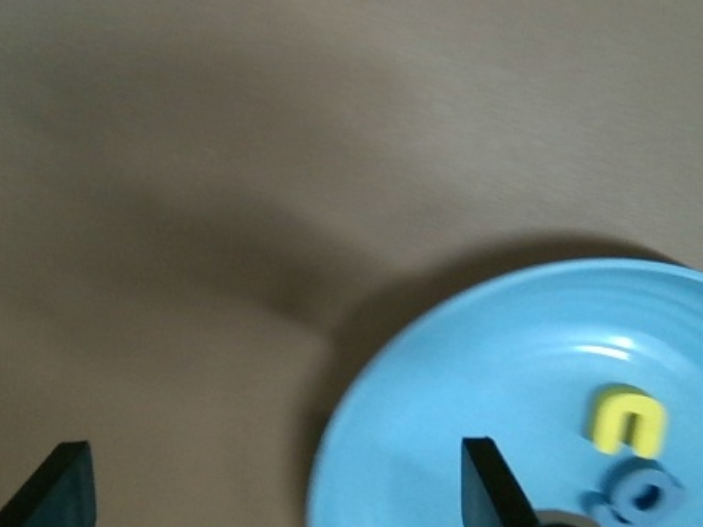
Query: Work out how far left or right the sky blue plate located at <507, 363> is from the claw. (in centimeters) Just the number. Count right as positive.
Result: 8.0
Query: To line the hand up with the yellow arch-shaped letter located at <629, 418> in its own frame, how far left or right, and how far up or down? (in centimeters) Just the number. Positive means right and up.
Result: [12.6, -2.1]
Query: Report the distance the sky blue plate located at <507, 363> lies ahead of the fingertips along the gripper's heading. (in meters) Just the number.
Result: 0.063
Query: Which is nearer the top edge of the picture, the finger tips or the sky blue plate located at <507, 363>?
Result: the sky blue plate located at <507, 363>
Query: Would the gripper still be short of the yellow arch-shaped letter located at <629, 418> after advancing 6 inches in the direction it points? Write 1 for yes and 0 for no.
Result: 0
